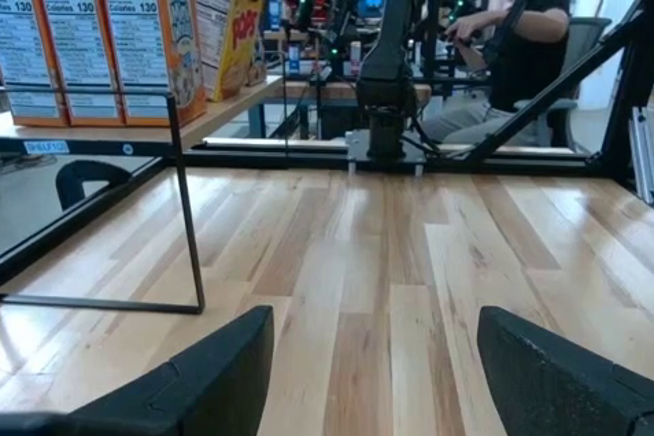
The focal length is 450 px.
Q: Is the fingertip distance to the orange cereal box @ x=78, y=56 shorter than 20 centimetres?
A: no
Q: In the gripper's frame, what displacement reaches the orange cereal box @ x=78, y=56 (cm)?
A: left: 20.4 centimetres, up: 7.9 centimetres and forward: 25.5 centimetres
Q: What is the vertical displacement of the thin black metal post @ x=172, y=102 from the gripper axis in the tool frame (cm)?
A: up: 4.8 centimetres
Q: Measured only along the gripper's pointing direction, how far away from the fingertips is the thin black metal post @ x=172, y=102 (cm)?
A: ~22.5 centimetres
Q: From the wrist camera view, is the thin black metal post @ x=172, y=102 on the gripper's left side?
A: yes
